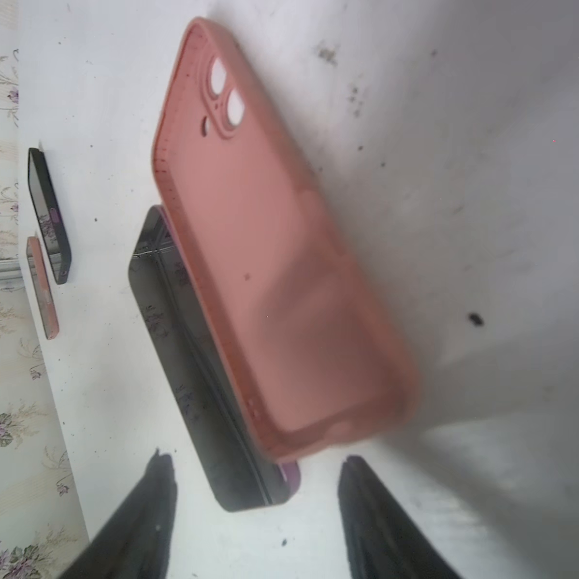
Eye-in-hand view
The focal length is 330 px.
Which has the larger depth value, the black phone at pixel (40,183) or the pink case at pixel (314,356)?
the black phone
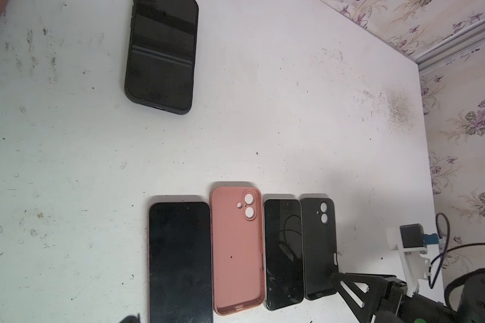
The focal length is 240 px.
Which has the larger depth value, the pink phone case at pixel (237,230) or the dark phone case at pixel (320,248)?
the dark phone case
